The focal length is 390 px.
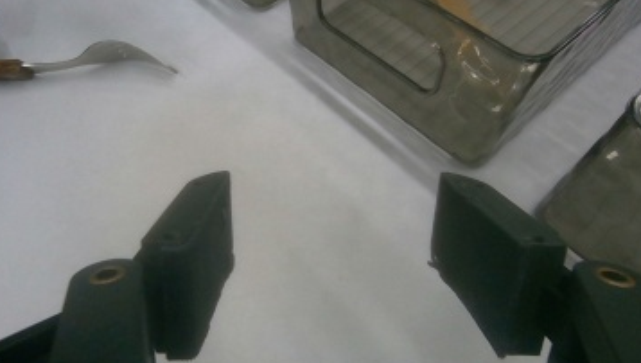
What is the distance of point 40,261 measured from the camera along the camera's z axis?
19.0 centimetres

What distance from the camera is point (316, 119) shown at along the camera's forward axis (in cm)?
22.9

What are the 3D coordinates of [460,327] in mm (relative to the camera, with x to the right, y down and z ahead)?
(59, 62, 171)

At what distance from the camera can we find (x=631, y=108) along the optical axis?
13.0cm

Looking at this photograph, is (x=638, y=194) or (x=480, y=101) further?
(x=480, y=101)

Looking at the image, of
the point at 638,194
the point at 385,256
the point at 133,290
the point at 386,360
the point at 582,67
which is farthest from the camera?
the point at 582,67

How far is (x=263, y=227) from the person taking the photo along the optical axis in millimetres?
196

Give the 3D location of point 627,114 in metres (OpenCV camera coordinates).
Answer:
(0.099, -0.022, 0.131)

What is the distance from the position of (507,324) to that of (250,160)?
164mm

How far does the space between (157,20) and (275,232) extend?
0.643ft

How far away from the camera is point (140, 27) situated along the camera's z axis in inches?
10.93

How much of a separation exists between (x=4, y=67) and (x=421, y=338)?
302 millimetres

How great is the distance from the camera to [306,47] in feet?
0.843

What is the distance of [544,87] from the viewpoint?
7.03 inches

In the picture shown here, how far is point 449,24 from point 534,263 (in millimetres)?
117

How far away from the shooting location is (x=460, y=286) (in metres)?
0.090

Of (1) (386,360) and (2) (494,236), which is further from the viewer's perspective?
(1) (386,360)
